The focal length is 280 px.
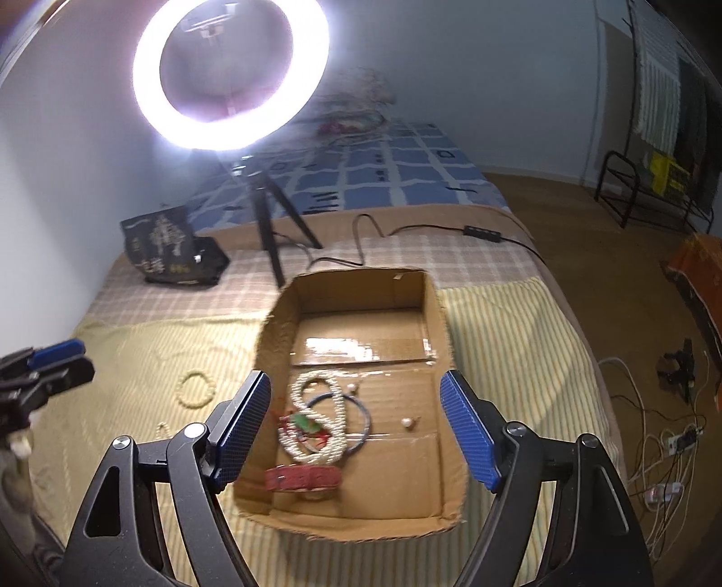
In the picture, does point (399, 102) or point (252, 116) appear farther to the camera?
point (399, 102)

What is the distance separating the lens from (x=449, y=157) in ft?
2.608

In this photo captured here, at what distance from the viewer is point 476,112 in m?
1.179

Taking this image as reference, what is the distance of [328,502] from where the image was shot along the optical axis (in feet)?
0.638

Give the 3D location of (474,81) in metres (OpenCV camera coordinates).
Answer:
(0.645, -1.176, 1.044)

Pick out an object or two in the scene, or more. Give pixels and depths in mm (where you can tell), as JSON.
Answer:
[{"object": "cardboard box", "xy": [440, 316], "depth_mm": 254}, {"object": "blue bangle", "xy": [366, 416]}, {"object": "red strap bracelet", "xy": [303, 479]}, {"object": "bead bracelet", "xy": [195, 389]}, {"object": "thick pearl rope necklace", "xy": [316, 416]}]

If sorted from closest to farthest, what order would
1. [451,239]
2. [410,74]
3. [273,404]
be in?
[273,404] < [451,239] < [410,74]

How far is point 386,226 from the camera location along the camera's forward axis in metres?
0.483

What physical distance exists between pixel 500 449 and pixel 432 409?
19.6cm

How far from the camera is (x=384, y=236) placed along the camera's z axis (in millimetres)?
459

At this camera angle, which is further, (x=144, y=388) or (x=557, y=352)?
(x=144, y=388)

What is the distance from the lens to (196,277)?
412 mm

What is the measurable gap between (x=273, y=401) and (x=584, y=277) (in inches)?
43.17

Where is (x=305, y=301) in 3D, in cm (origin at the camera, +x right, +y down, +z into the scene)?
(-6.0, 0.2, 33.7)

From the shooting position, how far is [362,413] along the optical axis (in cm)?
25.3

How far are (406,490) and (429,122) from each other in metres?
1.569

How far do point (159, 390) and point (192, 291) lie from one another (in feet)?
0.621

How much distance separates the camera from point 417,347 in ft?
0.968
